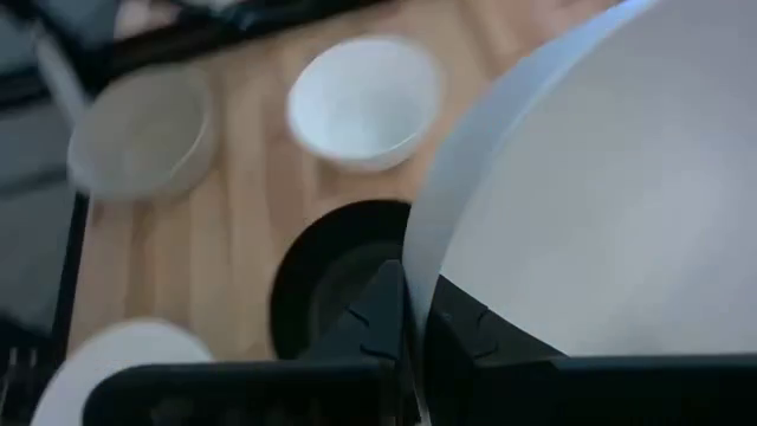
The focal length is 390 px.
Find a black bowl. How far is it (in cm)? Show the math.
Position in the image: (350, 241)
Opposite edges: (270, 324), (398, 201)
Size in the image = sqrt((398 - 270)**2 + (324 - 201)**2) = 178 px
True size ~ 12.8 cm
Depth = focal length * true size / size in the image = 390 * 12.8 / 178 = 28.0 cm
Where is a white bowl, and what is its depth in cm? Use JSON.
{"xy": [143, 143], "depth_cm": 50.5}
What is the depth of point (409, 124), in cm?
43.9
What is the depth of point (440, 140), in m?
0.430
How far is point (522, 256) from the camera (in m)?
0.128
